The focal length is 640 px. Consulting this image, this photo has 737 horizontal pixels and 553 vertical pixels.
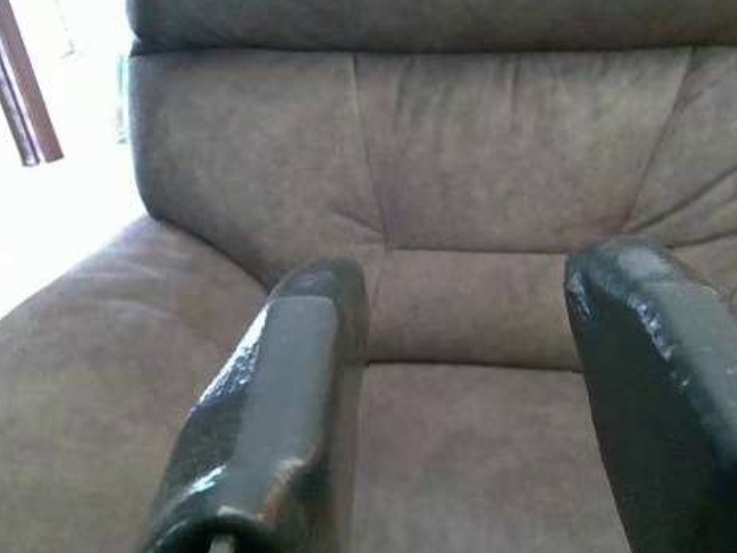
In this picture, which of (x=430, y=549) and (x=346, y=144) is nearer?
(x=430, y=549)

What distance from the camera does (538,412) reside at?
0.573 m

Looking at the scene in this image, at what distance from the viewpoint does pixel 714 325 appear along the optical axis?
6.6cm

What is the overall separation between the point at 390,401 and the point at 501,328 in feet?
0.431

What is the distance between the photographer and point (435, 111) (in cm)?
61.3

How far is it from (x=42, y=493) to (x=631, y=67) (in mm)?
591

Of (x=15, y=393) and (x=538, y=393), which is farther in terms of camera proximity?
(x=538, y=393)

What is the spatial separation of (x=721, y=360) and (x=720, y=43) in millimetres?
635

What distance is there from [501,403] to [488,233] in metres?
0.162

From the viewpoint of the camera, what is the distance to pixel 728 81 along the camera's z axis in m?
0.587

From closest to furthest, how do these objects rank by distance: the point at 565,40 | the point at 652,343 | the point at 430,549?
the point at 652,343, the point at 430,549, the point at 565,40

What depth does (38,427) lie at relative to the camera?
441mm

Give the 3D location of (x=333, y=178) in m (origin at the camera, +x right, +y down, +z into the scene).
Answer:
(-0.034, -0.096, 0.631)

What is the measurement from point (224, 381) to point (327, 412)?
0.011m

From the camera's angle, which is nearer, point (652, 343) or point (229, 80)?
point (652, 343)

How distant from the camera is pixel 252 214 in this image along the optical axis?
64.6 centimetres

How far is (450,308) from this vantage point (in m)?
0.634

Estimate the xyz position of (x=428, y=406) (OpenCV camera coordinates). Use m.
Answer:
(0.056, 0.121, 0.593)

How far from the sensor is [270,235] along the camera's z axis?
64.6 centimetres

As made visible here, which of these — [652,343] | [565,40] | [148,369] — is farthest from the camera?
[565,40]

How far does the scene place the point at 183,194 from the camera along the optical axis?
66.8 cm

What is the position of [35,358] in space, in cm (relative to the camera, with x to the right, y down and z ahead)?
(-26.2, 6.5, 50.1)

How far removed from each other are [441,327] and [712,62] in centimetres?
34.8
